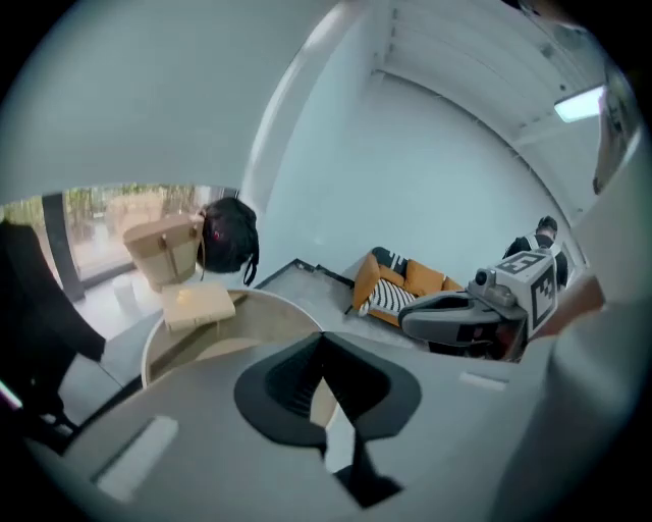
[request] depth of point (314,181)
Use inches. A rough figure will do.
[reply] 52 in
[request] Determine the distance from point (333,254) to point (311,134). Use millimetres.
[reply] 1303 mm
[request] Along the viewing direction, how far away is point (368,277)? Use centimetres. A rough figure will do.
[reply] 128 cm
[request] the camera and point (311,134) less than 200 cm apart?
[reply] yes
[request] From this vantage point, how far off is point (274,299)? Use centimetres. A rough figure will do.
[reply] 62 cm
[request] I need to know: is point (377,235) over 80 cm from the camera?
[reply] yes
